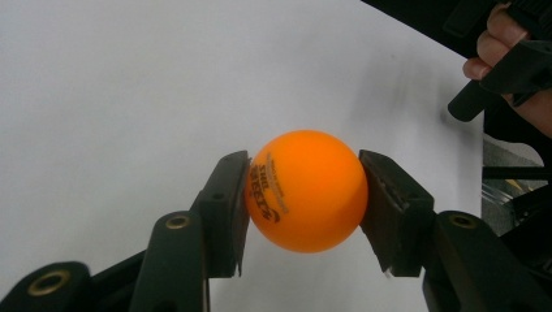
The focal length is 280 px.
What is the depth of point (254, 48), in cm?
24.8
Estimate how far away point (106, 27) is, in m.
0.214
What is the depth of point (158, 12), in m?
0.240
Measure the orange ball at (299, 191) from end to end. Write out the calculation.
Actual size ≈ 3.5 cm
Edges: (245, 191), (367, 191)
Size in pixels = 367 − 245 = 122 px
